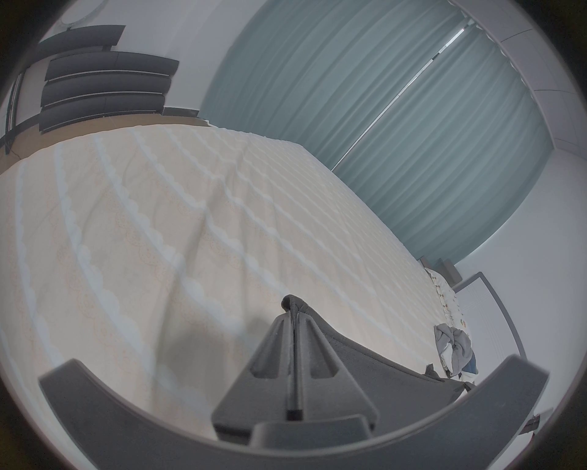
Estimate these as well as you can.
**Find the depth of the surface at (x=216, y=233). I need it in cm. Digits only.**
19.6

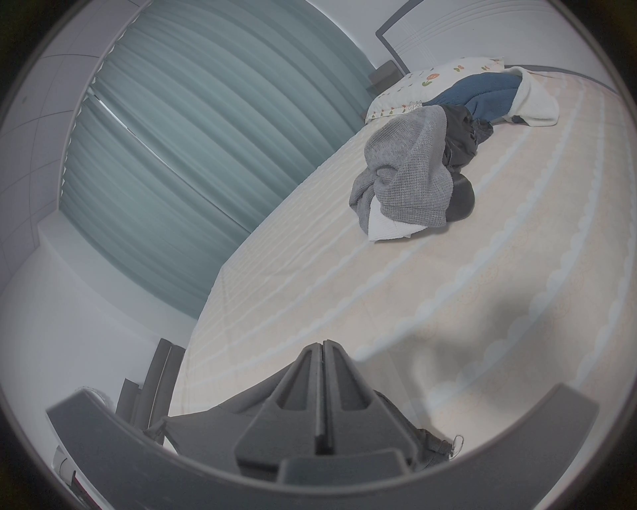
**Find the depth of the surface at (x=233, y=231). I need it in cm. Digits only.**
149.8

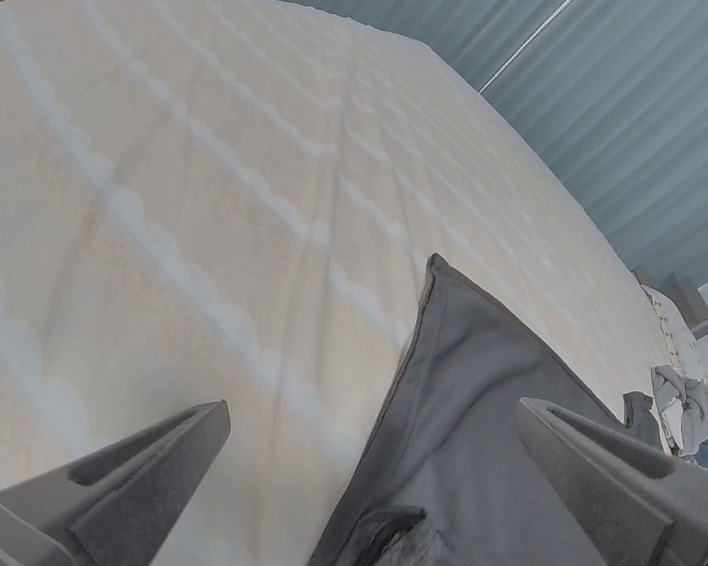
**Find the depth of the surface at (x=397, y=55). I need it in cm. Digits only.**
61.0

